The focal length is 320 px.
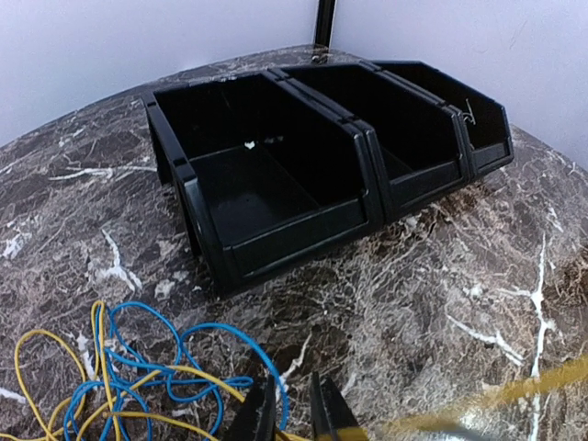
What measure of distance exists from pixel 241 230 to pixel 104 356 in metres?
0.131

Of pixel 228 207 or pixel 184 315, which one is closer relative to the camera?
pixel 184 315

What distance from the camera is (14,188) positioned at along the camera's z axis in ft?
0.833

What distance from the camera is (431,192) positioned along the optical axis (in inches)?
9.15

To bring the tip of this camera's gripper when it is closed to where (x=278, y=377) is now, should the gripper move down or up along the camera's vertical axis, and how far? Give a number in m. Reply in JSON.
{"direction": "down", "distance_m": 0.032}

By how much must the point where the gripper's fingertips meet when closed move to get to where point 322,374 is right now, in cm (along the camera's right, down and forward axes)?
(1.8, 3.1, 7.0)

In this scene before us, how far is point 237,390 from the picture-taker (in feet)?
0.499

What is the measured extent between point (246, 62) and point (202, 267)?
1.505 ft

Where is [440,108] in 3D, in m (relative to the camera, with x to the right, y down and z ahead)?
(0.140, -0.102, 0.250)

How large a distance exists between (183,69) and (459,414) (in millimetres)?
628

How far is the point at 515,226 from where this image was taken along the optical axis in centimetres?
26.2

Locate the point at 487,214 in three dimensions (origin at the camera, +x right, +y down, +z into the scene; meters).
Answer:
(0.201, -0.007, 0.271)

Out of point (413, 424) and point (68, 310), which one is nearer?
point (413, 424)

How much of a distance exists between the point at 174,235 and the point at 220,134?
0.382 feet

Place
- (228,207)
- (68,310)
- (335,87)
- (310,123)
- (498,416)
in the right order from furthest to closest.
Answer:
(335,87) > (228,207) > (310,123) > (68,310) > (498,416)

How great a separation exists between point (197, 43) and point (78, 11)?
0.785 ft

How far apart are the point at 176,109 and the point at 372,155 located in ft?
0.550

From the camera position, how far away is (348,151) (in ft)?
0.667

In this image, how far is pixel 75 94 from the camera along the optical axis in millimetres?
397

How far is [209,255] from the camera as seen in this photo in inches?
6.20

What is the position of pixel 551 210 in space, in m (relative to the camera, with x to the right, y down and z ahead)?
(0.321, -0.013, 0.287)

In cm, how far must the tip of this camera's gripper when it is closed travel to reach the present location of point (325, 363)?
8.2

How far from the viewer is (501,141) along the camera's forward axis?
305mm

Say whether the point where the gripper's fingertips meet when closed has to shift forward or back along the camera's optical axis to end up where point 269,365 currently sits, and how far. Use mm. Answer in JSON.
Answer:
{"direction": "forward", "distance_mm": 71}

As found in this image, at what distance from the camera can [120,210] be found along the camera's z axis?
0.792ft

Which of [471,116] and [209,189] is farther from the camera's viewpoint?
[471,116]

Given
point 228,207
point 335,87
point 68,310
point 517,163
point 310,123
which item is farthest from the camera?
point 517,163
